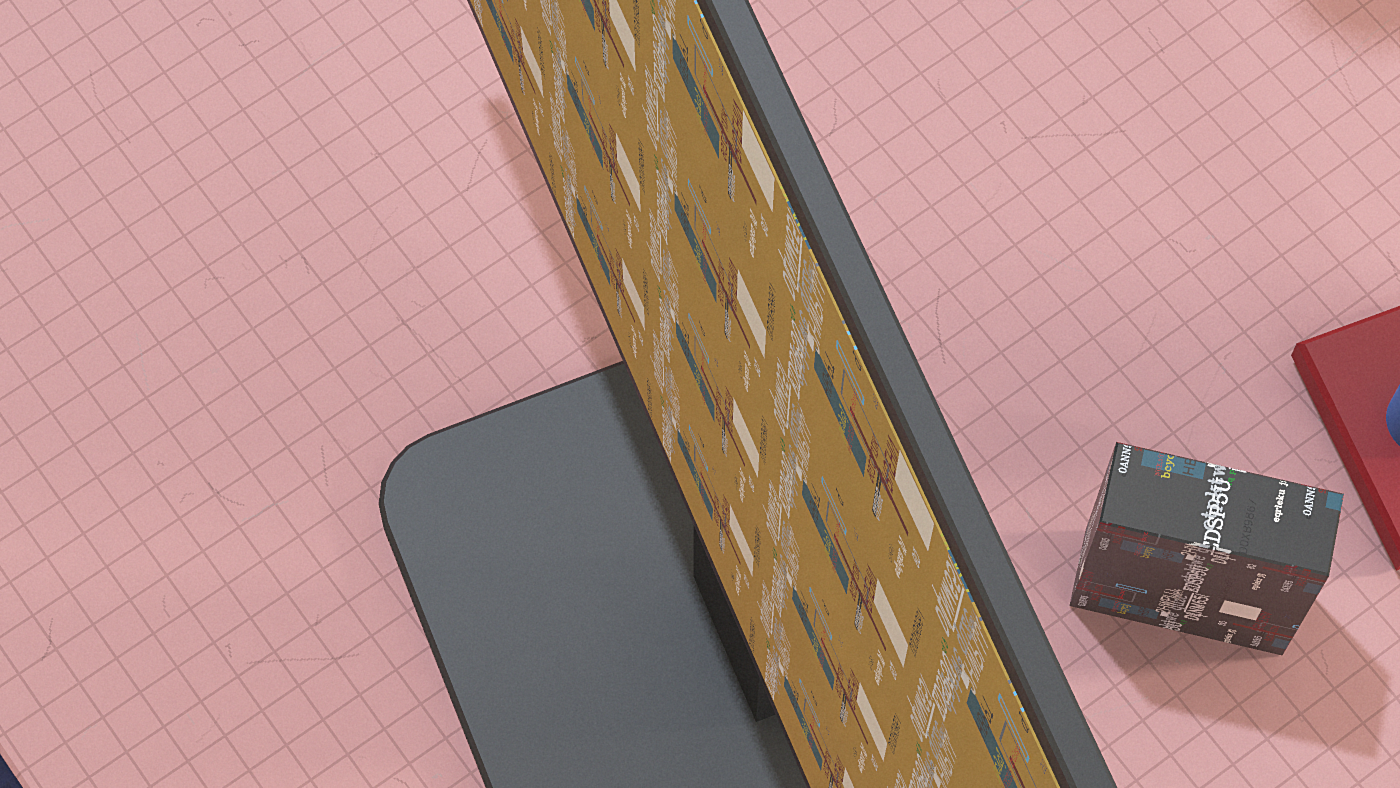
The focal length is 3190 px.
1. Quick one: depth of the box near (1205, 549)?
99.9 centimeters
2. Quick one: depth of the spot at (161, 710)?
106.7 centimeters
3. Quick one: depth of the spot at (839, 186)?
113.8 centimeters
